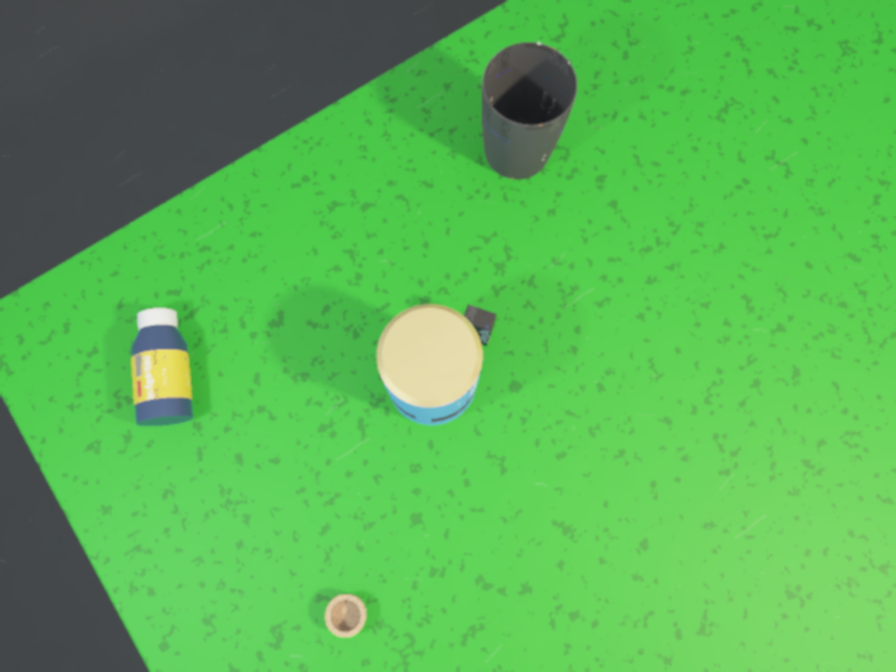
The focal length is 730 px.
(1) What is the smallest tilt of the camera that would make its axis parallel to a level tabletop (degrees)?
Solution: 76
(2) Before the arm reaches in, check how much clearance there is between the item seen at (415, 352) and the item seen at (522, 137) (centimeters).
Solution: 15
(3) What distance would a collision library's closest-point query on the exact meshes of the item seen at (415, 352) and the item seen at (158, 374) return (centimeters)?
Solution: 16
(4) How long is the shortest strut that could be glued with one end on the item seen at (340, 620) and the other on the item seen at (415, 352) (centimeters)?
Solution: 14
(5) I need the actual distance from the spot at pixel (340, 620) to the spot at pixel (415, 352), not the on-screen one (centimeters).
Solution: 23
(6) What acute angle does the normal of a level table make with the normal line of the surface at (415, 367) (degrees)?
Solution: 0
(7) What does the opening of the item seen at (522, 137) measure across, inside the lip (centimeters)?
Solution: 7
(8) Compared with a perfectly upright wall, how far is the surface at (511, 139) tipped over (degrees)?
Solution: 2
